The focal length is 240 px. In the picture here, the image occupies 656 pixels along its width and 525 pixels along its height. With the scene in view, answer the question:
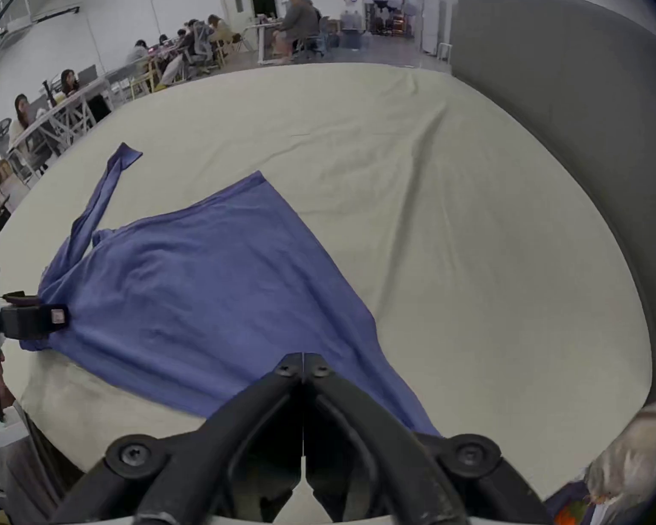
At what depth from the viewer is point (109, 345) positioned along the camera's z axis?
7.41 inches

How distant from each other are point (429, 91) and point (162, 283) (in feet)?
3.004

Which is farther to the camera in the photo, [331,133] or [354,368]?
[331,133]

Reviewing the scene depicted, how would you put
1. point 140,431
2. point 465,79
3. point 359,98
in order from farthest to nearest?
point 465,79, point 359,98, point 140,431

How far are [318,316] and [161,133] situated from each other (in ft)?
2.204

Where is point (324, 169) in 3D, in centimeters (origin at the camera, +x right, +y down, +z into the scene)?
(-0.3, -14.5, 36.0)

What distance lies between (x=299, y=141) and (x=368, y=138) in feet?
0.432

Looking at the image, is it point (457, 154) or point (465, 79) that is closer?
point (457, 154)

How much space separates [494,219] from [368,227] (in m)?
0.199

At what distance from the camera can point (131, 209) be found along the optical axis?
32.0 cm

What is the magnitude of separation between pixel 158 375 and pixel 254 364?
4.03 inches

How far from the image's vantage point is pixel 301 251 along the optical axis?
0.867 ft

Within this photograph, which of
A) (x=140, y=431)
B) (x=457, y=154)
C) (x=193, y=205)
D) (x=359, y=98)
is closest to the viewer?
(x=140, y=431)

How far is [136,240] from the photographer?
0.271m

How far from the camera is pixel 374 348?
209 mm

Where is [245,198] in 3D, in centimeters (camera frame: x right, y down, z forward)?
(-11.5, -9.0, 31.9)

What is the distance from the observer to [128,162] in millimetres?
422

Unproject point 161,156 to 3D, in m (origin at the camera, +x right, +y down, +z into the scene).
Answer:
(-0.370, -0.236, 0.420)

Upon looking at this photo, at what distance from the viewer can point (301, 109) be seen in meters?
0.515

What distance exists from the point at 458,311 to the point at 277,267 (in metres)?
0.197

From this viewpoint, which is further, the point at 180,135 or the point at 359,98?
the point at 359,98

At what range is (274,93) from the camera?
61.6cm

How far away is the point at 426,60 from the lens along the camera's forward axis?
12.544 feet
